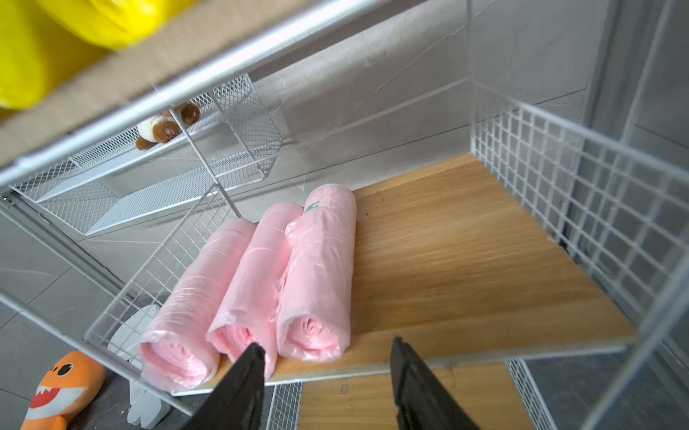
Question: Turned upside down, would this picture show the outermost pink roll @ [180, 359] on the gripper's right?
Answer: yes

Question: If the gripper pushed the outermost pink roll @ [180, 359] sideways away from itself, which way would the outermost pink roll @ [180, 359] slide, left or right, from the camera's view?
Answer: left

